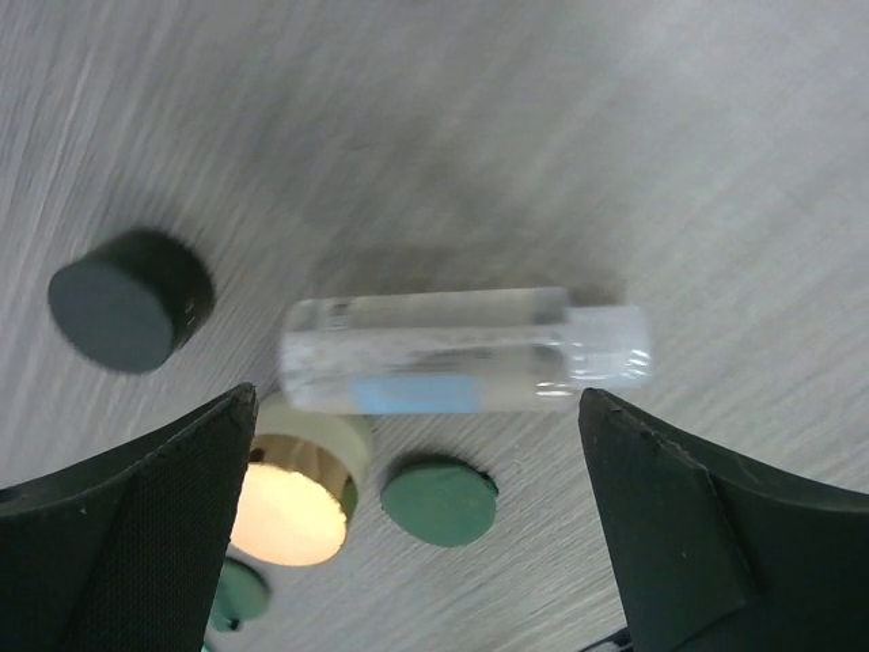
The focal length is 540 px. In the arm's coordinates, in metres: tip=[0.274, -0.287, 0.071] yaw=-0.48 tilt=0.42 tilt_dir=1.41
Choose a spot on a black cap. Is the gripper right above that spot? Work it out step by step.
Black cap: pixel (128, 304)
Going straight down, the gripper lands at: (436, 347)
Offset right in the image ≈ -0.103 m
Offset up in the image ≈ 0.010 m
Image right, in the arm's axes = (cos(yaw), sin(yaw)) = (cos(-0.48), sin(-0.48)) = (0.887, -0.462)
Image up, in the arm's axes = (-sin(yaw), cos(yaw)) = (0.462, 0.887)
Move = offset right × image right + offset up × image up = -0.103 × (0.887, -0.462) + 0.010 × (0.462, 0.887) = (-0.087, 0.056) m
Goal = tip + move = (0.274, -0.287) + (-0.087, 0.056) = (0.187, -0.231) m
Length of the move = √((-0.087)² + 0.056²) = 0.103 m
Lined up (within 0.02 m)? 0.103 ≥ 0.02, so no
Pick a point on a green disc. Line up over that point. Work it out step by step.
Green disc: pixel (439, 501)
Going straight down, the gripper lands at: (436, 347)
Offset right in the image ≈ -0.002 m
Offset up in the image ≈ -0.092 m
Image right, in the arm's axes = (cos(yaw), sin(yaw)) = (cos(-0.48), sin(-0.48)) = (0.887, -0.462)
Image up, in the arm's axes = (-sin(yaw), cos(yaw)) = (0.462, 0.887)
Move = offset right × image right + offset up × image up = -0.002 × (0.887, -0.462) + (-0.092) × (0.462, 0.887) = (-0.044, -0.081) m
Goal = tip + move = (0.274, -0.287) + (-0.044, -0.081) = (0.230, -0.368) m
Length of the move = √((-0.044)² + (-0.081)²) = 0.092 m
Already lined up (within 0.02 m)? 0.092 ≥ 0.02, so no
